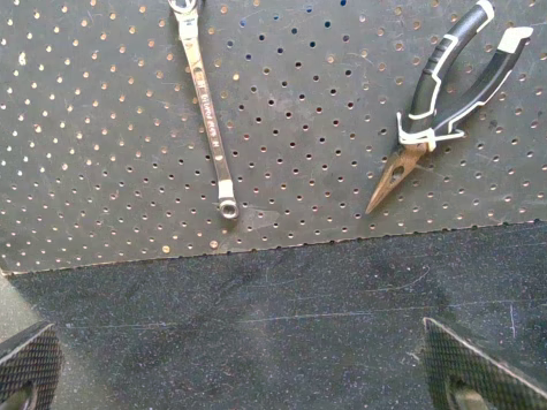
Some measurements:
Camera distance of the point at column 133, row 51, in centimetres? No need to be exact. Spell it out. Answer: thirty centimetres
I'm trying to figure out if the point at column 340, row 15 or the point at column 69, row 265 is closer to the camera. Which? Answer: the point at column 340, row 15
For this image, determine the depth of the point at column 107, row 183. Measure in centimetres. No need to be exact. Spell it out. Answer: thirty-five centimetres
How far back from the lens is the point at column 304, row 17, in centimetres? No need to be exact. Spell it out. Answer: twenty-nine centimetres
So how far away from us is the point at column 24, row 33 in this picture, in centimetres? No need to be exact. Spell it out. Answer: twenty-nine centimetres
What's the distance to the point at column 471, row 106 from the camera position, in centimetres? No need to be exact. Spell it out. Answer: thirty centimetres
